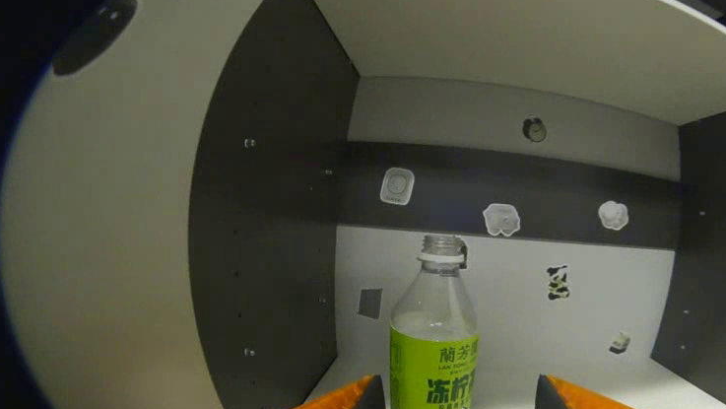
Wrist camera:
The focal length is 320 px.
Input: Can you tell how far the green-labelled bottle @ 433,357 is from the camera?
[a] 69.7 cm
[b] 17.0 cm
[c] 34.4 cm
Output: b
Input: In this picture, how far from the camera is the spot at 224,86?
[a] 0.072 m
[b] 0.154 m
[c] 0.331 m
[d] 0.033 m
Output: b
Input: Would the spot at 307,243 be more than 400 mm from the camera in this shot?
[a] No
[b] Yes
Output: a
